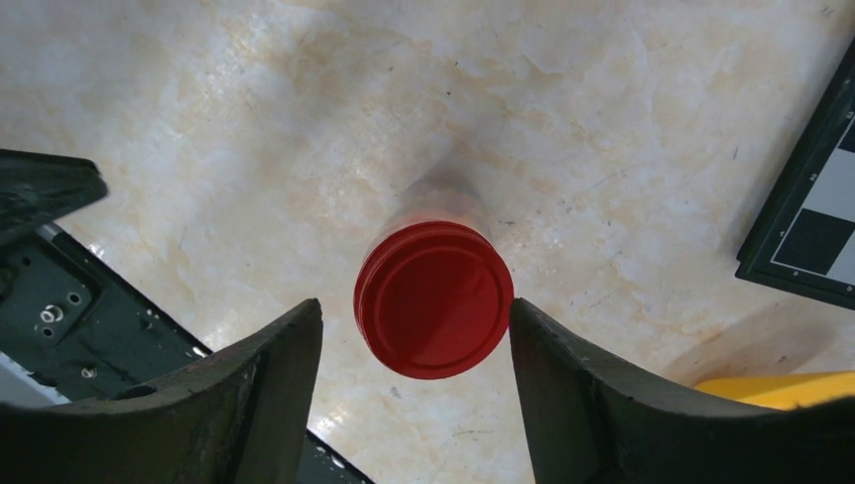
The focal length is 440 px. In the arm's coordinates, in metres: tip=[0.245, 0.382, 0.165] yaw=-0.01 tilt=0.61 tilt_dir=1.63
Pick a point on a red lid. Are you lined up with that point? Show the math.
Red lid: at (435, 298)
Where the gripper would land, going straight down: (419, 287)
Error right in the image ≈ 0.006 m
Error up in the image ≈ -0.005 m
Image right, in the arm's axes = (cos(yaw), sin(yaw)) = (cos(-0.01), sin(-0.01)) = (1.000, -0.010)
Image up, in the arm's axes = (-sin(yaw), cos(yaw)) = (0.010, 1.000)
Move = error right × image right + error up × image up = 0.006 × (1.000, -0.010) + (-0.005) × (0.010, 1.000) = (0.006, -0.005) m
Target = tip + move = (0.245, 0.382) + (0.006, -0.005) = (0.251, 0.377) m
Length of the move = √(0.006² + (-0.005)²) = 0.008 m
Lined up (within 0.02 m)? 0.008 < 0.02, so yes
